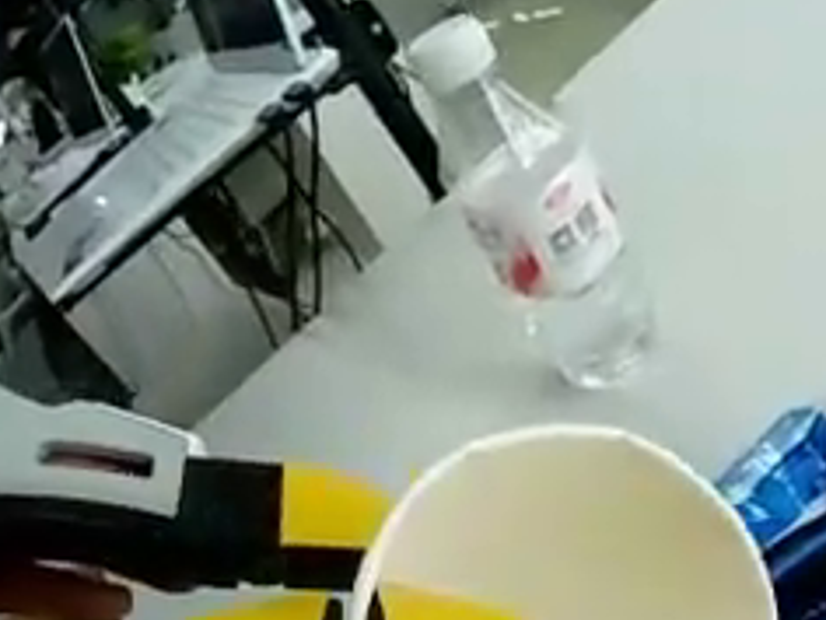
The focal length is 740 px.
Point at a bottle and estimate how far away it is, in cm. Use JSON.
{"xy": [526, 183], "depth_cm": 27.3}
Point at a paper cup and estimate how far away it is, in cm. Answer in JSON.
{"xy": [589, 534], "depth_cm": 11.0}
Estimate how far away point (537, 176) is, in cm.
27.2
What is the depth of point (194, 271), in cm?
167.6
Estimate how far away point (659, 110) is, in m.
0.494
